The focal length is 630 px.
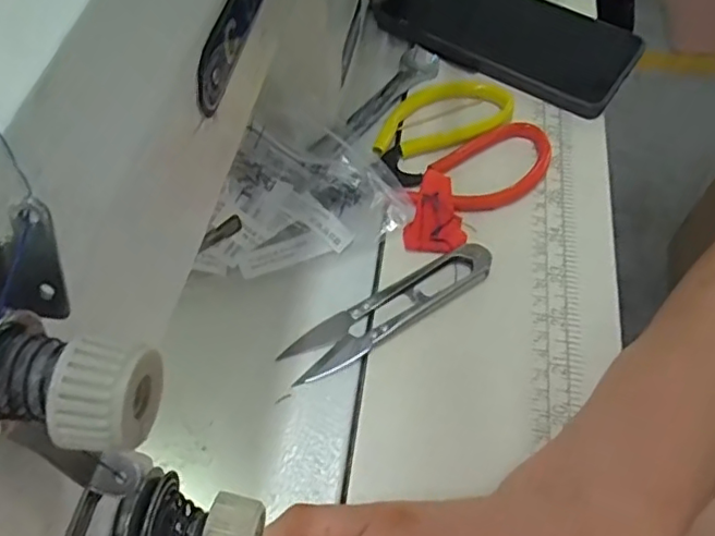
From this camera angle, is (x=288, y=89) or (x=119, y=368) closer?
(x=119, y=368)

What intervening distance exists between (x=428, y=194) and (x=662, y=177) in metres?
0.904

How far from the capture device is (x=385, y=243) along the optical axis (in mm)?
344

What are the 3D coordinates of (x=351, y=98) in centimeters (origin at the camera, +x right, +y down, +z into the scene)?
(-0.4, -10.7, 40.1)

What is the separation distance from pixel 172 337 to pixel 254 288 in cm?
4.8

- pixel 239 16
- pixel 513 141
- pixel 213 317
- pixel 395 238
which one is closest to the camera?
pixel 239 16

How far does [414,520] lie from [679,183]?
3.399 ft

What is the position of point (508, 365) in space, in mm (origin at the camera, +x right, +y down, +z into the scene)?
(72, 47, 308)

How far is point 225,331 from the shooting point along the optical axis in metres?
0.306

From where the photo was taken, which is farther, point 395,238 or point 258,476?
point 395,238

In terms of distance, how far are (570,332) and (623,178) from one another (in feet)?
2.859

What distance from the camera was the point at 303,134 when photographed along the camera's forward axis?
0.345 m

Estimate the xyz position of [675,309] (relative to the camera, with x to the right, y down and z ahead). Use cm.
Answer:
(14.3, 1.9, 29.6)

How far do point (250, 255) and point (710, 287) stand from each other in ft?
0.713

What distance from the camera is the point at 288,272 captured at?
1.080 feet

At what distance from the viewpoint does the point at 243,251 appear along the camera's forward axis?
0.324m

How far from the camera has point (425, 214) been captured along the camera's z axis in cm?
33.8

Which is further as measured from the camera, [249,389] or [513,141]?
[513,141]

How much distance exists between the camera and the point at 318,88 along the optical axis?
1.075ft

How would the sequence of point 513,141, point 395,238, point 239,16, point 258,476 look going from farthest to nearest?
point 513,141
point 395,238
point 258,476
point 239,16

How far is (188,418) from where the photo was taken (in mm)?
287

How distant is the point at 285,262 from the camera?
0.331 m

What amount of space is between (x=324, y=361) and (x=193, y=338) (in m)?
0.064
